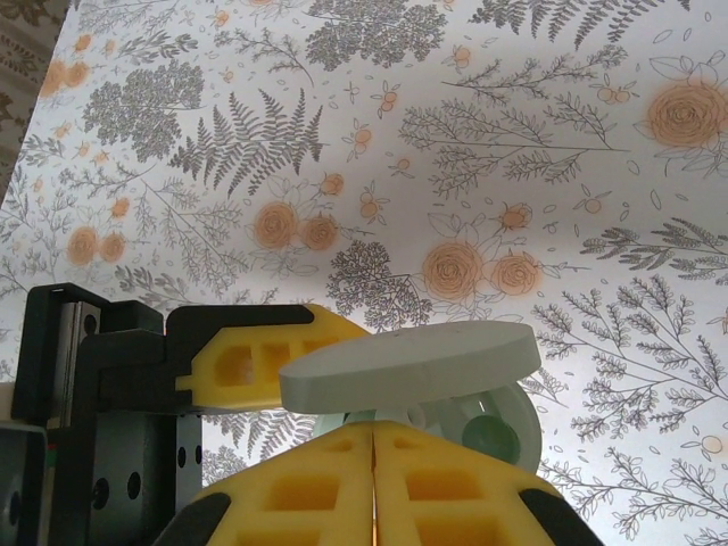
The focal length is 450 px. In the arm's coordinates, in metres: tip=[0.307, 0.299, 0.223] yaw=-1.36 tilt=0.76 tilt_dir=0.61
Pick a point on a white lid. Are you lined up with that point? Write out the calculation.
White lid: pixel (405, 366)
Spot straight below the gripper: (483, 401)
Offset right in the picture ≈ 0.010 m (as if seen from straight overhead; perspective puts the point's pixel left of the landing spot)
Offset up in the picture ≈ 0.015 m
Picture right, in the arm's axes = (cos(yaw), sin(yaw)) = (cos(-1.36), sin(-1.36)) = (0.209, -0.978)
Picture up, in the arm's axes = (-sin(yaw), cos(yaw)) = (0.978, 0.209)
Move = offset right × picture right + offset up × picture up = 0.010 × (0.209, -0.978) + 0.015 × (0.978, 0.209) = (0.017, -0.007) m
New position = tip + move = (0.307, 0.299) + (0.017, -0.007) = (0.324, 0.292) m
Length of the move = √(0.017² + (-0.007)²) = 0.018 m
Lined up (within 0.02 m)? 0.018 < 0.02, so yes
